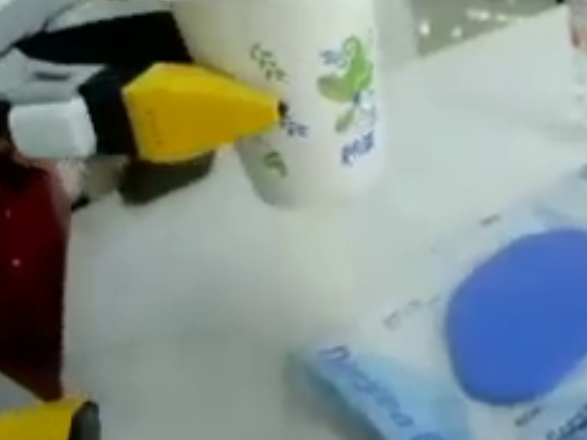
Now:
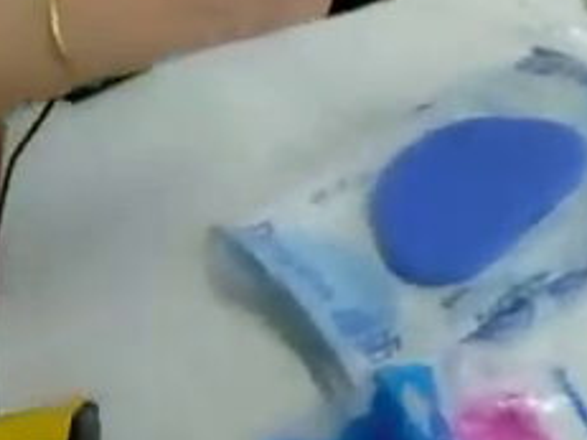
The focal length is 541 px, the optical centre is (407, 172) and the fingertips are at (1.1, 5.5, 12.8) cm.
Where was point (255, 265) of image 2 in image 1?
[334, 393]
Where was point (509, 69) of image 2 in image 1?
[571, 178]
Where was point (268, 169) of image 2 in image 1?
[340, 291]
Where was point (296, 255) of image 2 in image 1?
[373, 381]
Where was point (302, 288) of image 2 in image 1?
[381, 415]
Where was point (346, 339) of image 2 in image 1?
out of view
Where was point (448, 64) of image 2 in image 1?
[510, 174]
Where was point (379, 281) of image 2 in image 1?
[455, 404]
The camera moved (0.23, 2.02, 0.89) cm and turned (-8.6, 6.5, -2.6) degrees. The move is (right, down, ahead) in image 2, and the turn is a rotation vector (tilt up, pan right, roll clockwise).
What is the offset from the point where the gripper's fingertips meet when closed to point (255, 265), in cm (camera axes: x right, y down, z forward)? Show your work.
Same point in image 1: (334, 393)
Lens distortion: too large to triangulate
Depth ≈ 19.9 cm
Right of the camera ≈ -5.8 cm
Down from the camera ≈ 3.6 cm
Offset = (right, down, depth) - fingertips = (-5.8, 3.6, 19.9) - (1.1, 5.5, 12.8) = (-6.9, -1.9, 7.1) cm
Between the fingers? no
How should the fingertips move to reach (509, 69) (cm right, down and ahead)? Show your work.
Same point in image 1: (571, 178)
Lens distortion: too large to triangulate
Depth ≈ 30.3 cm
Right of the camera ≈ 5.8 cm
Down from the camera ≈ -5.9 cm
Offset = (right, down, depth) - fingertips = (5.8, -5.9, 30.3) - (1.1, 5.5, 12.8) = (4.7, -11.4, 17.5) cm
Between the fingers? no
